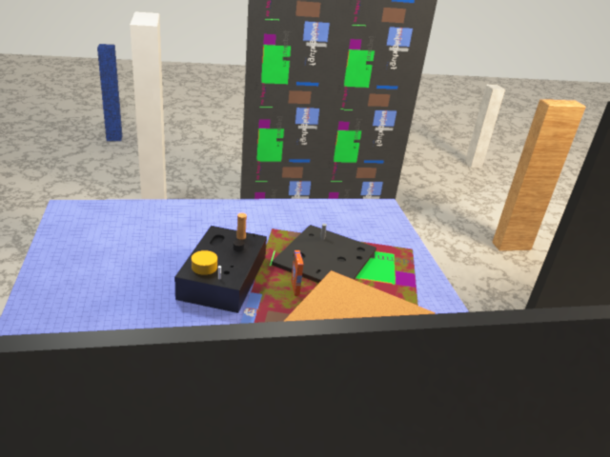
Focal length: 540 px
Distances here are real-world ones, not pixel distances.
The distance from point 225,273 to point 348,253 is 31 cm.
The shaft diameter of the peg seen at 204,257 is 5 cm.
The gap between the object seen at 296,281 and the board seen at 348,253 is 2 cm.
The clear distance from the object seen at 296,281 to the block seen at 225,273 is 7 cm.
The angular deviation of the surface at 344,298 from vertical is 90 degrees.
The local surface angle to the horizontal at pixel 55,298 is 0 degrees.
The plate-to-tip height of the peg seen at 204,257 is 2 cm.
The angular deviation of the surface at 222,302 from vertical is 0 degrees.
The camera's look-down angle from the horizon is 31 degrees.
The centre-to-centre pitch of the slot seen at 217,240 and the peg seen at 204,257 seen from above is 10 cm.
